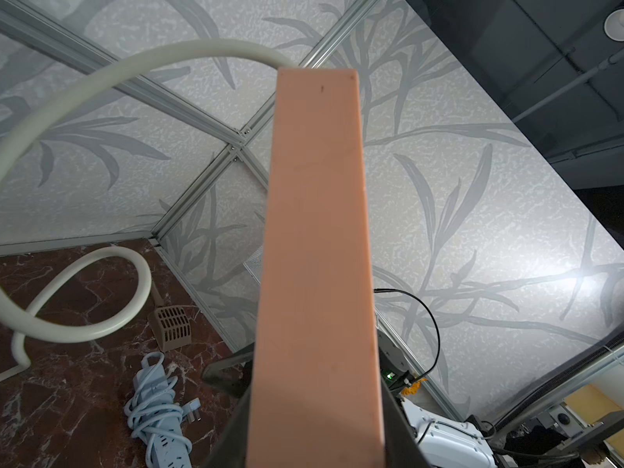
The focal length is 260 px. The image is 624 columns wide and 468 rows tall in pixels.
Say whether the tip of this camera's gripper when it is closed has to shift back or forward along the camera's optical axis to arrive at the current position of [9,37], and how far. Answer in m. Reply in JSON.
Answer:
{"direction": "forward", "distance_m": 0.210}

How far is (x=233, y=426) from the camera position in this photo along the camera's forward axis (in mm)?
69

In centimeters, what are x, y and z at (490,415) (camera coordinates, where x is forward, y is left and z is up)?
(71.6, -49.3, -47.0)

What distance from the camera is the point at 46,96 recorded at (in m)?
0.38

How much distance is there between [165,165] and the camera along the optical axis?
667mm

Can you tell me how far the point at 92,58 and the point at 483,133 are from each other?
0.80 metres

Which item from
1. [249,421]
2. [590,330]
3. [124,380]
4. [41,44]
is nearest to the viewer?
[249,421]

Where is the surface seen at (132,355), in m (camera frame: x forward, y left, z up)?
(0.537, 0.363, -0.230)

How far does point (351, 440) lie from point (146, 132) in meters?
0.65

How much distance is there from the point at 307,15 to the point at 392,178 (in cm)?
42.4

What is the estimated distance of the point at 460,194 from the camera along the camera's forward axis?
0.69m

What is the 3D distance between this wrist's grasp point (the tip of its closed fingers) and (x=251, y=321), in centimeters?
80.3

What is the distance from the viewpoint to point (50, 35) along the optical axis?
0.995 feet

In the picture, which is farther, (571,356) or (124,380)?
(571,356)

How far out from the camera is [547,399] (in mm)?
656

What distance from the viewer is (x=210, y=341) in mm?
719

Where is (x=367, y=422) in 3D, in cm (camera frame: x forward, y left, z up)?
(6.3, -1.4, -4.2)

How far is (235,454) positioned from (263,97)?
2.583 ft

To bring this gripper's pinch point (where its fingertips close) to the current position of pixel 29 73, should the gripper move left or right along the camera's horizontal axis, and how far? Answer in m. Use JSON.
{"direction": "left", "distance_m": 0.366}

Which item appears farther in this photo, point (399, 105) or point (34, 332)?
point (399, 105)

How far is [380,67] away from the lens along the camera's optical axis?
71.0 centimetres

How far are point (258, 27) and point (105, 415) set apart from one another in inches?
28.59

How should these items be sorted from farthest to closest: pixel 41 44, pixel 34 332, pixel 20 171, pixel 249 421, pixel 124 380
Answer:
1. pixel 124 380
2. pixel 20 171
3. pixel 41 44
4. pixel 34 332
5. pixel 249 421

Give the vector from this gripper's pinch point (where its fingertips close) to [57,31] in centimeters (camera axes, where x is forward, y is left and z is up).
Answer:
(20.8, 29.3, 26.7)

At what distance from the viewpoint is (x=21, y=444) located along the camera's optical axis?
35.7 cm

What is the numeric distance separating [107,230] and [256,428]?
2.684ft

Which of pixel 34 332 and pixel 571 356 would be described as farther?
pixel 571 356
